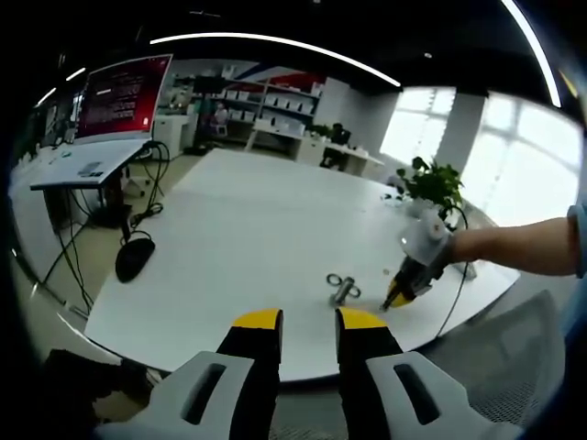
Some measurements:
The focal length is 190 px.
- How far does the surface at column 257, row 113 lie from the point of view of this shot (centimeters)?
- I'd estimate 480.4 cm.
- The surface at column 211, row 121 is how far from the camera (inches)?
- I'd say 139.7 in.
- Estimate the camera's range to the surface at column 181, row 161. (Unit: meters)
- Maybe 2.838 m.
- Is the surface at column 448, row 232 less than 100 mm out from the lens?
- No.
